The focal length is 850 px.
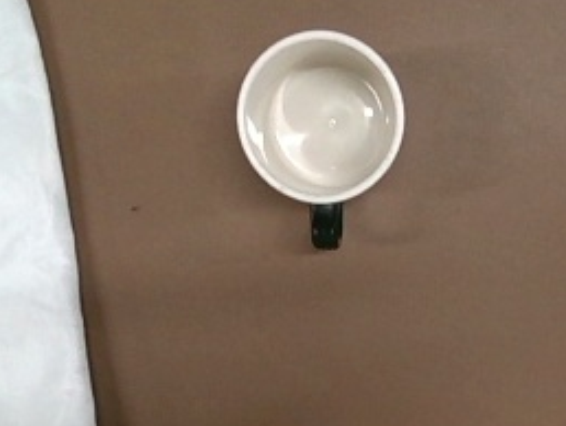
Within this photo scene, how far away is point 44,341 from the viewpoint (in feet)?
1.92

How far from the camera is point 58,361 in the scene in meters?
0.58

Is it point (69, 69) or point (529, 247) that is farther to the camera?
point (69, 69)

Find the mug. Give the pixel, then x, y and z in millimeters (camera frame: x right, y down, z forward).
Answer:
(321, 119), at (26, -59, 565)

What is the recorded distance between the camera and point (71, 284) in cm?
58.5

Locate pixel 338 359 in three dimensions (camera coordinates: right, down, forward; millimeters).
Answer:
(38, 100, 575)

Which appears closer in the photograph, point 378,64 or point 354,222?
point 378,64

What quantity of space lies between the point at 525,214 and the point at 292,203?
15.4 centimetres

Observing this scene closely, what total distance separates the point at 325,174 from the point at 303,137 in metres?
0.03

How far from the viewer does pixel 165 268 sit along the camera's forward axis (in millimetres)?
592

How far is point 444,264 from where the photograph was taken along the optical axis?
0.56m

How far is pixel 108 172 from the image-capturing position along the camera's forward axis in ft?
1.95

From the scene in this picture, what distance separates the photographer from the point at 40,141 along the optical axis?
0.58 metres

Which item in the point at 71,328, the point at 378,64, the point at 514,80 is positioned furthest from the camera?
the point at 71,328

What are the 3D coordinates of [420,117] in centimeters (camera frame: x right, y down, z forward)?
(9.0, -6.1, 55.9)

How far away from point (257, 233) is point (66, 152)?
0.449 feet

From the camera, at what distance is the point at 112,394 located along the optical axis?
0.60 m

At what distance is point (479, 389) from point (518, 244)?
10.2cm
